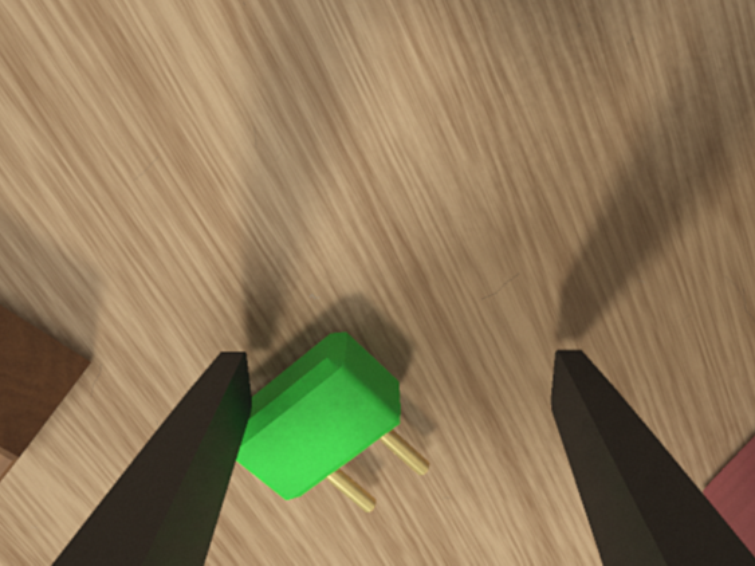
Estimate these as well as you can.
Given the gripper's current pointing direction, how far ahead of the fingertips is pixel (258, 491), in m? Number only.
0.012
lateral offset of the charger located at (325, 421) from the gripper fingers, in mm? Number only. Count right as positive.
-18
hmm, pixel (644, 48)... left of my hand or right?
right
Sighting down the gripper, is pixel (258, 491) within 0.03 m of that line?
No
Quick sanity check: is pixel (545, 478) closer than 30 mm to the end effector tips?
No
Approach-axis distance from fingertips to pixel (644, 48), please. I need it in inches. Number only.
0.5
